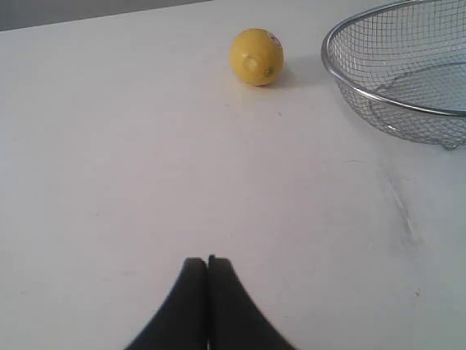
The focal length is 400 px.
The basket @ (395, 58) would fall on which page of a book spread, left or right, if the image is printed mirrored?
Left.
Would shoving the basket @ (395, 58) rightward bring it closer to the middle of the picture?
No.
